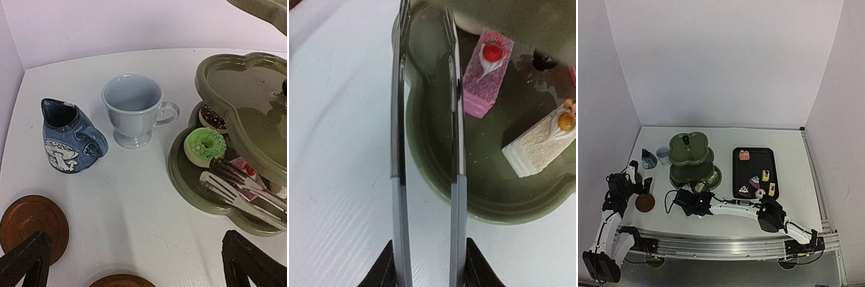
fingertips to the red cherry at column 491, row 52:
1.7 inches to the right; 3.5 inches up; 3.3 inches forward
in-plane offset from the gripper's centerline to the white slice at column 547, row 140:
3.1 inches to the right; 1.3 inches up
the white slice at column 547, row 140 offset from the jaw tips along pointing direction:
2.1 inches
